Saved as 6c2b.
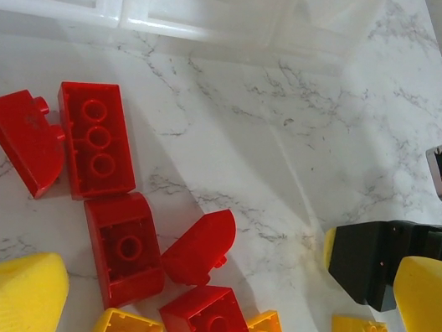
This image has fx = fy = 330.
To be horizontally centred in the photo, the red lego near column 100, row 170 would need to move right.
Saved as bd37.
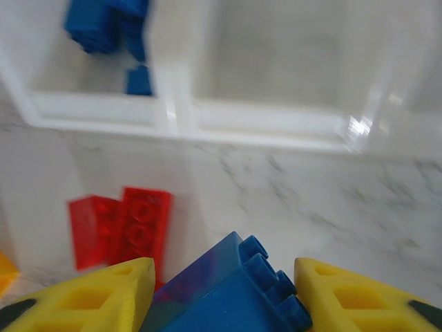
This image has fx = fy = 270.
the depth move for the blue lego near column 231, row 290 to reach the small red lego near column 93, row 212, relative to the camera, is farther
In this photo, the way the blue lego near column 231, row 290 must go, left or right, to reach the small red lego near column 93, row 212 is left.
